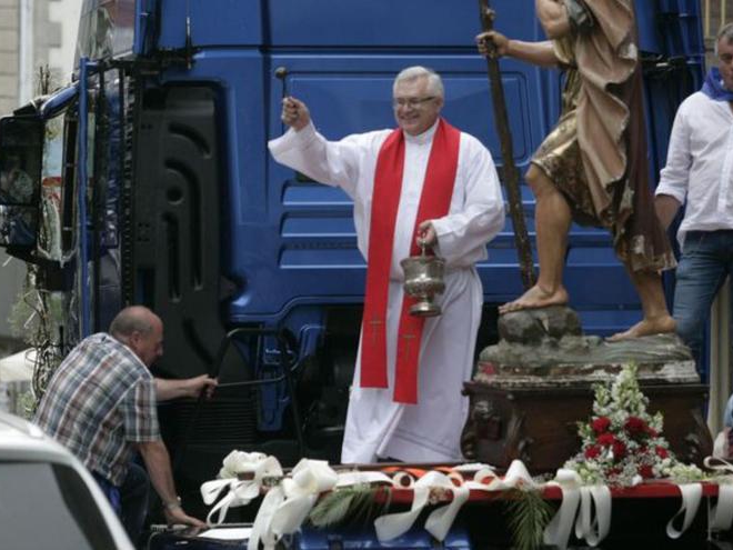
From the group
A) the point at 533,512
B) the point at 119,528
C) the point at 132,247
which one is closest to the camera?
the point at 119,528

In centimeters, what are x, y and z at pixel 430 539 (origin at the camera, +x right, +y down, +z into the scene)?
(19, 79, 1403)

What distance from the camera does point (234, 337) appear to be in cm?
1965

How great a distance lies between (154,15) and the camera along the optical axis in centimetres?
1996

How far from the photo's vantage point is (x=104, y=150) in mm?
20177

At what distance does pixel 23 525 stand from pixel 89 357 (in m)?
7.28

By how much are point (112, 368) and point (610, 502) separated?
394 cm

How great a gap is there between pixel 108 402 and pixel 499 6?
3.48 m

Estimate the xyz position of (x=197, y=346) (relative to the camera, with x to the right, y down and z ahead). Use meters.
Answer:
(-0.72, 0.30, 19.85)

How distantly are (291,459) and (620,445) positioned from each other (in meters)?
5.39

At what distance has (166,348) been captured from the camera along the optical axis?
19.8 m

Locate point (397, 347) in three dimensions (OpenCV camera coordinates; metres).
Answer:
(0.11, 0.27, 17.58)

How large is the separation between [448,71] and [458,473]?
6.02 meters

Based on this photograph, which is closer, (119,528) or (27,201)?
(119,528)

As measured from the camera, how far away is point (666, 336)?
1593 cm

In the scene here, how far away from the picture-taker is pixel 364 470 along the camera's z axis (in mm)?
14923

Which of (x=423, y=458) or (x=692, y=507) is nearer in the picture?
(x=692, y=507)

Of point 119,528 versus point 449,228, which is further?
point 449,228

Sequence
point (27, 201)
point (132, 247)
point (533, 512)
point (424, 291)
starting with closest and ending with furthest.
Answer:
1. point (533, 512)
2. point (424, 291)
3. point (132, 247)
4. point (27, 201)

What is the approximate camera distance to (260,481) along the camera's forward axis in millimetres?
14630

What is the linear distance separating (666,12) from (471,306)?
11.3 ft

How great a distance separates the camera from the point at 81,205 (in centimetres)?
2030

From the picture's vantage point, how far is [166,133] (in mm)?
19961
